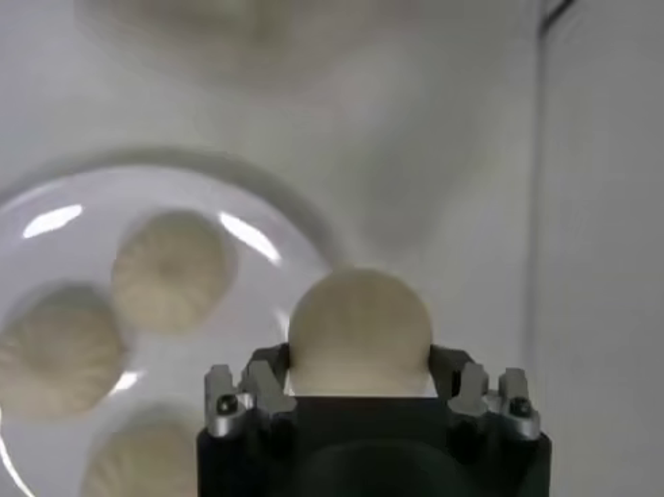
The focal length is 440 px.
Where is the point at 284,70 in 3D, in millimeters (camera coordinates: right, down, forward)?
(-45, -169, 421)

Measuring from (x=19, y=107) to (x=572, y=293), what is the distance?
0.47 m

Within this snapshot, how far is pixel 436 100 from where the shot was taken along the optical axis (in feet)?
1.50

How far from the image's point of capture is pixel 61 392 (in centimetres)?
35.1

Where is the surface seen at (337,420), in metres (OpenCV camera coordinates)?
(0.002, 0.058, 0.149)

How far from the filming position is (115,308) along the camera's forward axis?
365 millimetres

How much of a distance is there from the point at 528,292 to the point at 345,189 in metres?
0.19

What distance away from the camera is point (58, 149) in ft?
1.21

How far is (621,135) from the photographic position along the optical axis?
31.9 centimetres

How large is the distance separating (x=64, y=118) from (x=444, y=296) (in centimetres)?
37.8

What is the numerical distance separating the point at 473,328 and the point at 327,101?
0.879 ft

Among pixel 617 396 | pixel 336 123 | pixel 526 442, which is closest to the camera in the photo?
pixel 526 442

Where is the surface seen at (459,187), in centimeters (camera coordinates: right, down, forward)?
(13.2, -6.4, 45.8)

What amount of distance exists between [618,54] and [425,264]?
234 millimetres

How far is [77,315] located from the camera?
1.173ft

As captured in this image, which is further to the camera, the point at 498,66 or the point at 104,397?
the point at 498,66

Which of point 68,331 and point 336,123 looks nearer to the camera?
point 68,331

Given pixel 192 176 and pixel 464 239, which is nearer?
pixel 192 176

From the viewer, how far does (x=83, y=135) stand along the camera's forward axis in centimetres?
37.3

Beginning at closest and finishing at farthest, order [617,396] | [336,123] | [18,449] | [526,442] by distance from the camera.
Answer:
[526,442]
[617,396]
[18,449]
[336,123]

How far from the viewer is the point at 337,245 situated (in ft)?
1.38

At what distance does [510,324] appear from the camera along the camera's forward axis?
44.1cm

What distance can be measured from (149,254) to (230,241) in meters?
0.07
